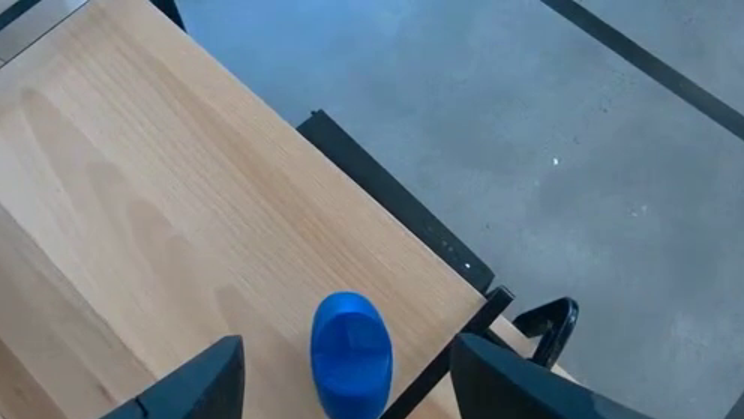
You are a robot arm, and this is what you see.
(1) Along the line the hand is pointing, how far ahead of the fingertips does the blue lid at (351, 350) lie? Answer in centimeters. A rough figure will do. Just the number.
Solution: 11
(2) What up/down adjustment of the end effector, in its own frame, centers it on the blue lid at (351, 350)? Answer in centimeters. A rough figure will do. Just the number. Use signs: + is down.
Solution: 6
